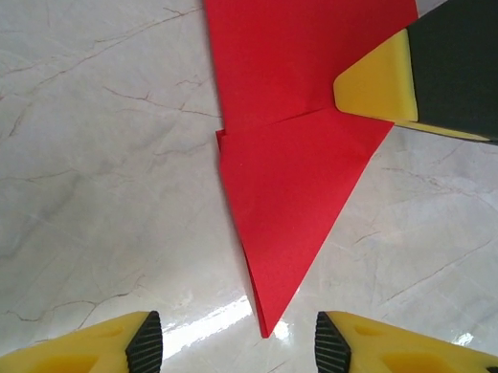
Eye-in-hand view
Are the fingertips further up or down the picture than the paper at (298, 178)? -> down
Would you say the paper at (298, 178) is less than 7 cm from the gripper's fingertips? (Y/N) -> N
